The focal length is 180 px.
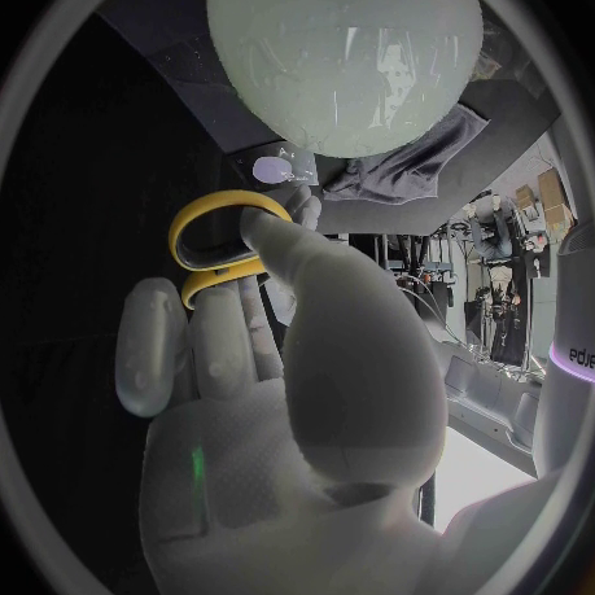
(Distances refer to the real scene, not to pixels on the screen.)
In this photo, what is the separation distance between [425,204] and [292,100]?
0.512 meters

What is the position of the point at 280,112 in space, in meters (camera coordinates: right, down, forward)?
(-0.008, -0.077, 0.071)

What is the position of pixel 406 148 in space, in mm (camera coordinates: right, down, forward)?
(199, -214, 237)

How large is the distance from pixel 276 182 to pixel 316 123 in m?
0.328

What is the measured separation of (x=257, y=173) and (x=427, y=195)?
0.410 m

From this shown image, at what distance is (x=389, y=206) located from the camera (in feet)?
1.443

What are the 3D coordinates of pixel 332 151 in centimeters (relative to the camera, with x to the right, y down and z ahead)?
(2.2, -7.1, 9.1)

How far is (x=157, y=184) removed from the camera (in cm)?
36.3

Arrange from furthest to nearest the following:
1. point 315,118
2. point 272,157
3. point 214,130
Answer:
point 272,157 > point 214,130 > point 315,118

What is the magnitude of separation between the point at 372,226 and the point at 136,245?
734 mm

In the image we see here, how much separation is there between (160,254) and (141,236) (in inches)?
2.79

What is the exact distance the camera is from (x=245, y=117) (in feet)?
0.692

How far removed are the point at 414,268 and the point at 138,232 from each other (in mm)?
1084

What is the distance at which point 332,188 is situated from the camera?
364 mm

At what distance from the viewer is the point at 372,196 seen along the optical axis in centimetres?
38.5

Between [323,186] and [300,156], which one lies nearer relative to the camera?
[300,156]

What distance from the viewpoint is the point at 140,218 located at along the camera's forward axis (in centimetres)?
33.7

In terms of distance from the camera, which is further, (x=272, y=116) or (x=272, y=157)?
(x=272, y=157)

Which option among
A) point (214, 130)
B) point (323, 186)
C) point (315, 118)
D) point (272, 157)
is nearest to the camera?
point (315, 118)

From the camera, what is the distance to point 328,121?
0.070 metres

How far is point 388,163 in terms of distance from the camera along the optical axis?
0.285 meters

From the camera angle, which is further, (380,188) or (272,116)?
(380,188)

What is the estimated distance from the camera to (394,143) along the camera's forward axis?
0.081 metres
